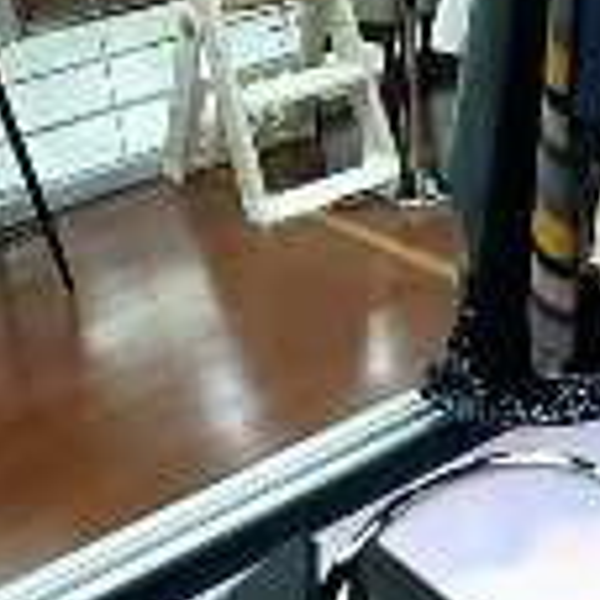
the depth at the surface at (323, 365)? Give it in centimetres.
The surface at (323, 365) sits about 254.1 centimetres away.
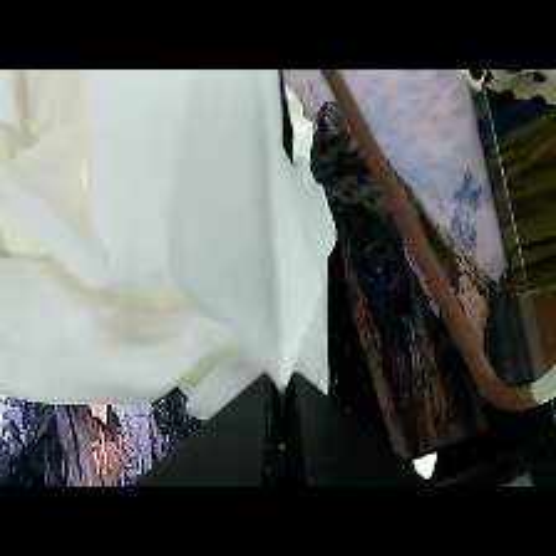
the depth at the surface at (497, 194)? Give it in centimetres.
The surface at (497, 194) sits about 109.0 centimetres away.
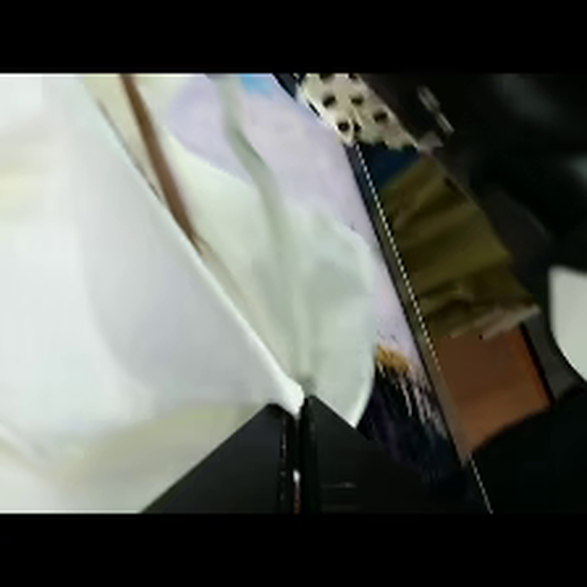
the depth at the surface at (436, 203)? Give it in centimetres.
The surface at (436, 203) sits about 131.1 centimetres away.
